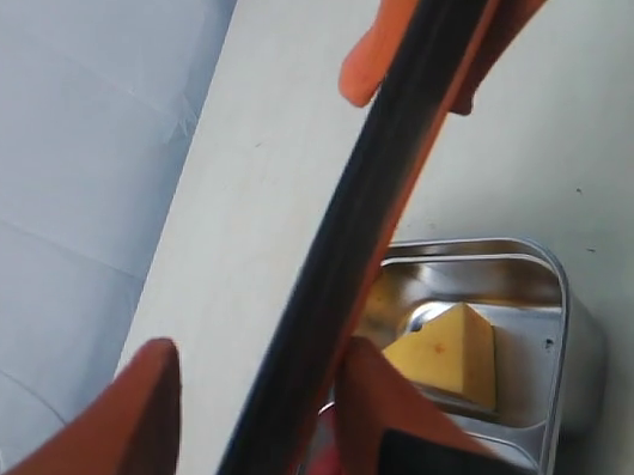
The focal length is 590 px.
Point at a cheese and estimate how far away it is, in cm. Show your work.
Position in the image: (449, 355)
Opposite edges: (436, 389), (466, 304)
Span in pixels = √((466 - 436)² + (389 - 304)²) = 90 px
Real span ≈ 4.8 cm
Depth = focal length × real span / span in pixels = 590 × 4.8 / 90 = 31.5 cm
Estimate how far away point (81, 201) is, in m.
0.731
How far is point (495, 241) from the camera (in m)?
0.288
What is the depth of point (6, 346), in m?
0.650
